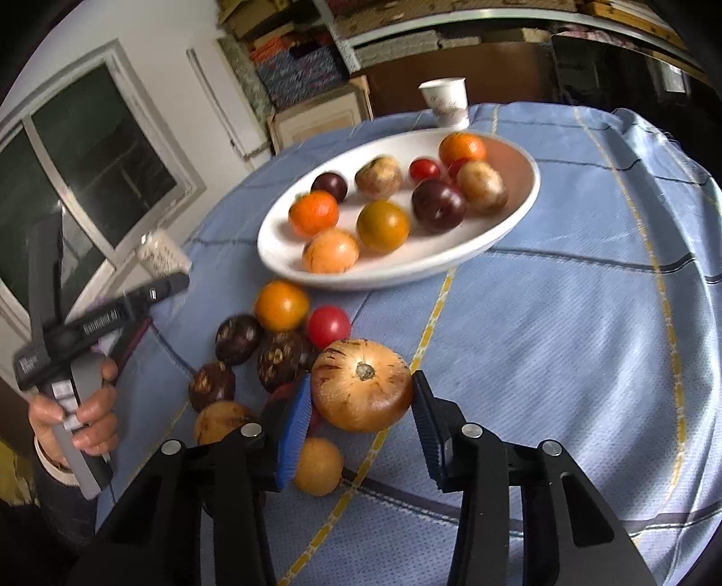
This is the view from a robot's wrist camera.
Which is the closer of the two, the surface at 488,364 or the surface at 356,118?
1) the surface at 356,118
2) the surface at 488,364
2) the surface at 488,364
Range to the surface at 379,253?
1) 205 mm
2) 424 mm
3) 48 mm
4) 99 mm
1) 205 mm
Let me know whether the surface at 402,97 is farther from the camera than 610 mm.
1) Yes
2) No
1) Yes
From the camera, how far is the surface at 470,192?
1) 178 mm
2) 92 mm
1) 178 mm
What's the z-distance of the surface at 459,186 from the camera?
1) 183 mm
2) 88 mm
1) 183 mm
